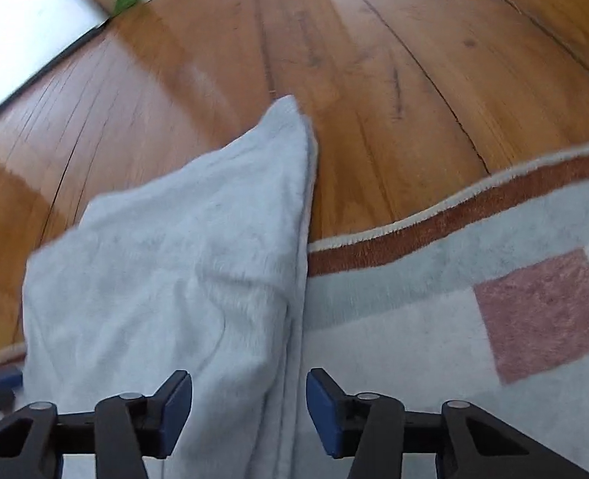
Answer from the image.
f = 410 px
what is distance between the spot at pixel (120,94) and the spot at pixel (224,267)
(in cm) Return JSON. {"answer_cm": 46.5}
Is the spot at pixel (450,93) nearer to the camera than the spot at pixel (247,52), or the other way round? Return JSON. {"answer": "spot at pixel (450,93)"}
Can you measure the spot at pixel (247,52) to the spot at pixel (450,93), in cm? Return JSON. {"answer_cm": 26.8}
